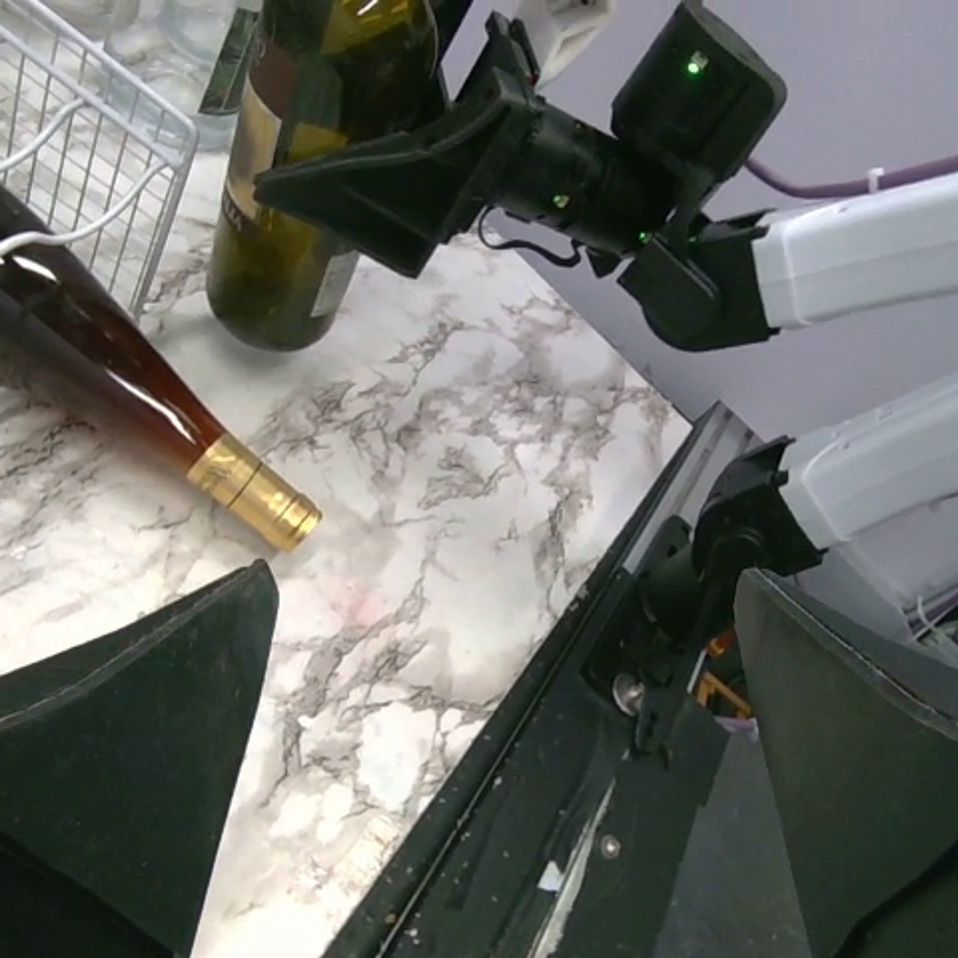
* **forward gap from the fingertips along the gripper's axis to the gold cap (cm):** 16.6
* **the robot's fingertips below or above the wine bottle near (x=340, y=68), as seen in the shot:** below
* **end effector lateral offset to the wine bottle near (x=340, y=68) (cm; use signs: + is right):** -7.7
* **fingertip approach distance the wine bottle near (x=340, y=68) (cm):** 26.4
